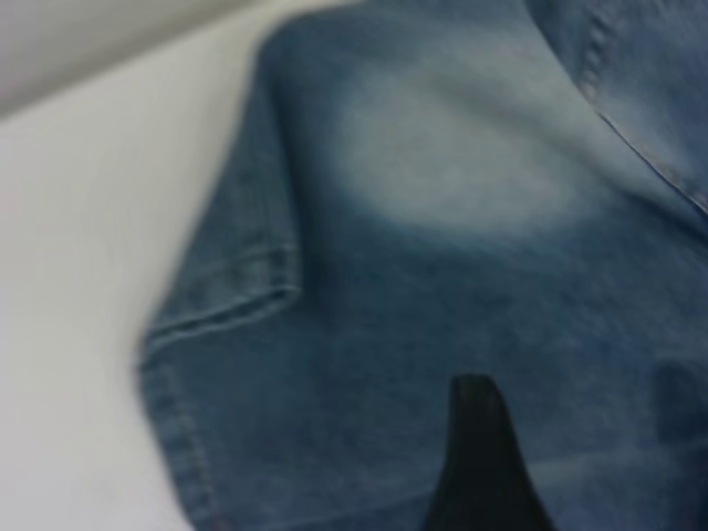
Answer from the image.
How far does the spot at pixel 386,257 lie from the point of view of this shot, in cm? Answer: I'd estimate 31.0 cm.
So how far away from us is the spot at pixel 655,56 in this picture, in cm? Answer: Around 31.0 cm.
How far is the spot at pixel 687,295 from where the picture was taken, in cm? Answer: Estimated at 29.8 cm.
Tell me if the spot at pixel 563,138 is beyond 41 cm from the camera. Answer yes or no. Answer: no
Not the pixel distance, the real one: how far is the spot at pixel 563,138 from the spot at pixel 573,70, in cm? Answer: Approximately 3.1 cm.
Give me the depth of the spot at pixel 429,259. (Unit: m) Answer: It's roughly 0.310 m from the lens.
